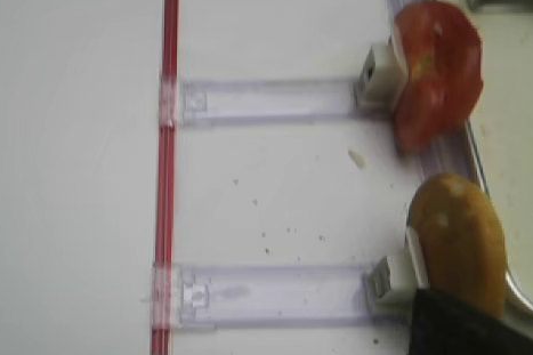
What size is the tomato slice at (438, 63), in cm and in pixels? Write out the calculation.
True size ≈ 8.4 cm
Edges: (437, 135), (439, 2)
Apparent size = √((439 − 437)² + (135 − 2)²) = 133 px
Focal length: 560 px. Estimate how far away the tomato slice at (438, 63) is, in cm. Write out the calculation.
Distance from the camera = focal length × true size ÷ apparent size = 560 × 8.4 ÷ 133 = 35.4 cm
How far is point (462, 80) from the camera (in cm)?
31.4
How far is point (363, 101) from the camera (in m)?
0.366
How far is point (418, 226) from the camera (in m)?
0.284
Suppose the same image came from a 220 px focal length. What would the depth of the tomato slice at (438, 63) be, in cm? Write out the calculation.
Distance from the camera = focal length × true size ÷ apparent size = 220 × 8.4 ÷ 133 = 13.9 cm
